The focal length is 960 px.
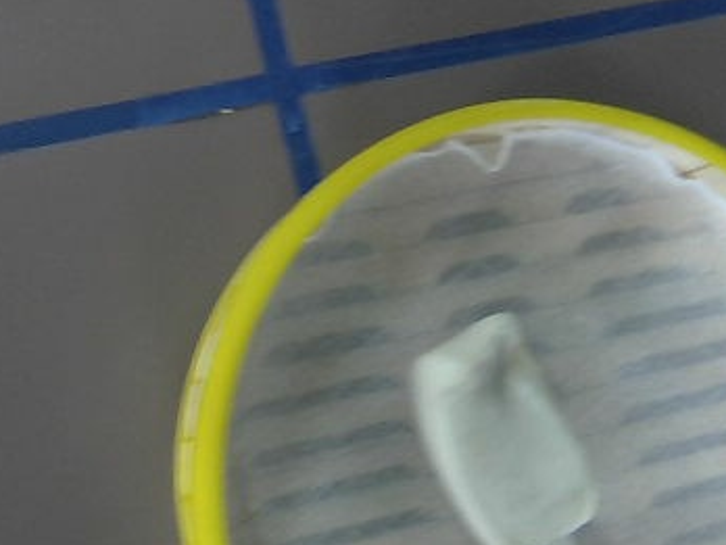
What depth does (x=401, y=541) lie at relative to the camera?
0.312m

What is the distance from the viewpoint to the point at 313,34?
33.9 cm

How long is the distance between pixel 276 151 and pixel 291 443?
99 millimetres

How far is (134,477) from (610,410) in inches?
6.35

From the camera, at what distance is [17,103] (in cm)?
30.9

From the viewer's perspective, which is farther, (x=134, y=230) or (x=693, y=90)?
(x=693, y=90)

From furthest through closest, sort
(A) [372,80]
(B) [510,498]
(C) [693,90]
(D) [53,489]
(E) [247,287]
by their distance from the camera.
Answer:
(C) [693,90], (A) [372,80], (B) [510,498], (D) [53,489], (E) [247,287]

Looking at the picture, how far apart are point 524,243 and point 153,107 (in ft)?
0.437

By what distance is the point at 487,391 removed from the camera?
1.045ft

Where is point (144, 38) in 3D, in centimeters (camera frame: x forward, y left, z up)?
(32.3, 7.4, 7.9)

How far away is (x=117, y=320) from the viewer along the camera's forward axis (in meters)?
0.307

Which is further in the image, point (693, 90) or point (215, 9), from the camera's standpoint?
point (693, 90)

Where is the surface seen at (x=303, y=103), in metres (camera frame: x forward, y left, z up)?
(0.334, 0.021, 0.059)

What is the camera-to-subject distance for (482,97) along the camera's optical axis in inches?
13.85

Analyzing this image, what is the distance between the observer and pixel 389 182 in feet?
1.040

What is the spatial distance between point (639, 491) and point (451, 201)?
0.118m

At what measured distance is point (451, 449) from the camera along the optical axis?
315mm

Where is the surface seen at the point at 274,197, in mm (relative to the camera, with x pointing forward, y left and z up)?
(326, 30, 25)

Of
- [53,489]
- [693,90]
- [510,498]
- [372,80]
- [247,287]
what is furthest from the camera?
[693,90]

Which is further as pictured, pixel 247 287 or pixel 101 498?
pixel 101 498

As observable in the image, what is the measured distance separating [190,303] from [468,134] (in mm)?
104

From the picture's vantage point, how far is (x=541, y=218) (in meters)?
0.330

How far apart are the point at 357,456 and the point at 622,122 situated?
0.133 m
